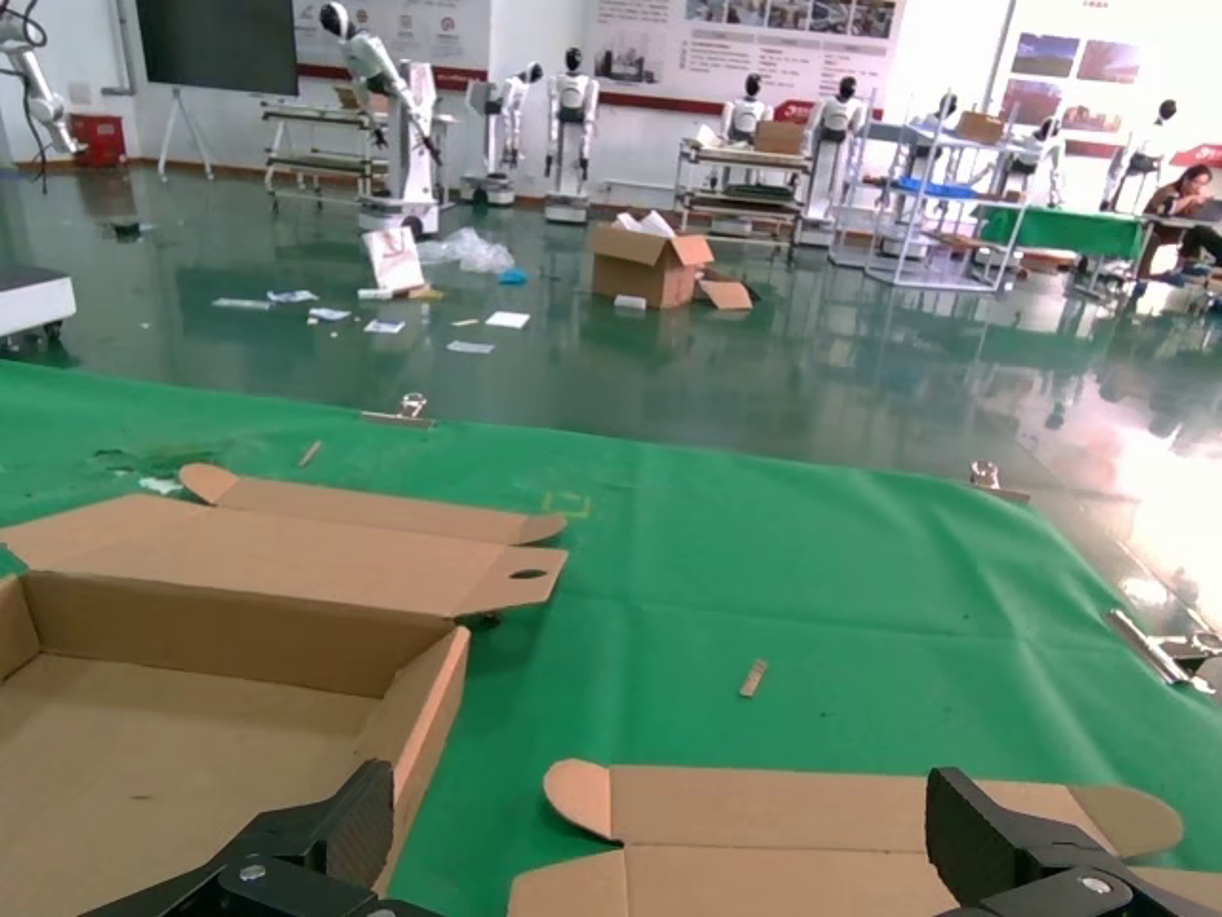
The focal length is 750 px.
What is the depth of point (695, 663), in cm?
45.9
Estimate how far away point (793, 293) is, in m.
4.62
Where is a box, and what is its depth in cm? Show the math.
Location: (642, 266)
Edges: (594, 261), (696, 275)
Size in the image = sqrt((696 - 594)^2 + (275 - 261)^2) = 103 px
Actual size: about 57.3 cm
Distance from the camera = focal length * actual size / size in the image = 750 * 57.3 / 103 = 417.2 cm
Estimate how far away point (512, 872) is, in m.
0.32
